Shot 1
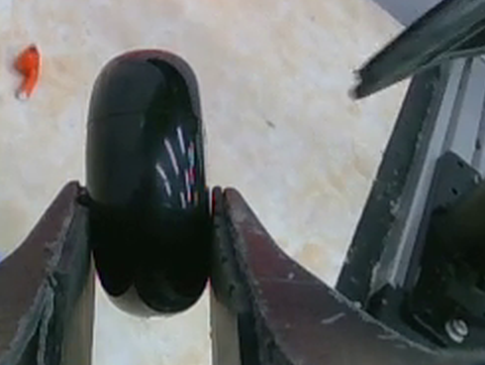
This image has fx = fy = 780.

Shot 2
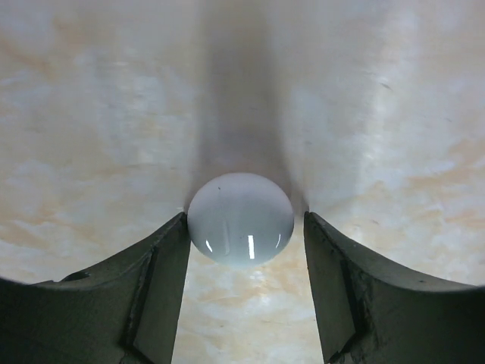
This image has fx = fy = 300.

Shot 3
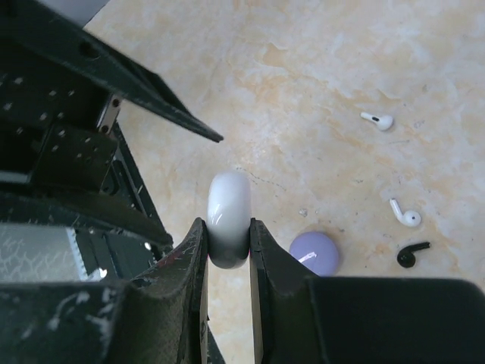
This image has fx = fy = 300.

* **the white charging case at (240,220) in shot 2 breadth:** 4.8 cm
